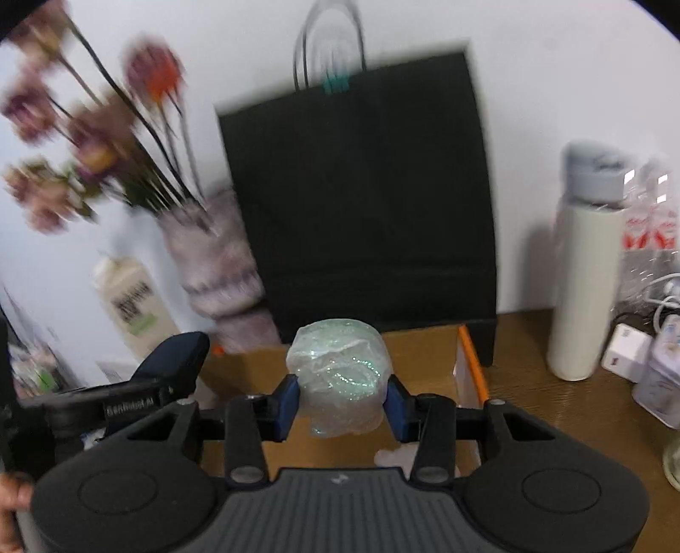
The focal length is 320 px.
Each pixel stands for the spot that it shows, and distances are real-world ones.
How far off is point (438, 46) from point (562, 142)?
0.181 m

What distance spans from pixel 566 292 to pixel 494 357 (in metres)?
0.124

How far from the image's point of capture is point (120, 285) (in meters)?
0.313

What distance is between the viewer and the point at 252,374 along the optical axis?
1.153 feet

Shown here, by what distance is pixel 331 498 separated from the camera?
0.050 metres

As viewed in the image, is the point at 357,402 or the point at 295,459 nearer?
the point at 357,402

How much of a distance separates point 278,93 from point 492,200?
21.5 cm

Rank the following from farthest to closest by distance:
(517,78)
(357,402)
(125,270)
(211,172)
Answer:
(211,172), (125,270), (517,78), (357,402)

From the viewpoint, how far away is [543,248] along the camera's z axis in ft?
1.128

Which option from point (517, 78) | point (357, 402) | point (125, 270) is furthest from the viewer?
point (125, 270)

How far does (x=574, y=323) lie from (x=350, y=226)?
0.234 metres

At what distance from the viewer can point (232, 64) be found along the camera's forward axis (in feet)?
0.977

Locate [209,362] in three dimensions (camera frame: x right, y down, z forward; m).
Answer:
(-0.160, 0.068, 0.355)

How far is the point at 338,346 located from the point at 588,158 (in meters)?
0.228

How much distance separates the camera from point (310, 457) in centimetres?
27.8

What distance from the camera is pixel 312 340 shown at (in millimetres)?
143

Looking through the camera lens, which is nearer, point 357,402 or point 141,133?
point 357,402

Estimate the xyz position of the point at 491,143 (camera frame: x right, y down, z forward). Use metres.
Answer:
(0.171, -0.185, 0.297)

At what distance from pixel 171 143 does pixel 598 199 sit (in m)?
0.392

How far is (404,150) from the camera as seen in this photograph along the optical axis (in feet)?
0.776

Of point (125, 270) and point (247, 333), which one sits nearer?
point (125, 270)

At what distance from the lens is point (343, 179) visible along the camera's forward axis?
0.268 metres

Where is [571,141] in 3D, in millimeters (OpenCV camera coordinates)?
(271, -195, 261)
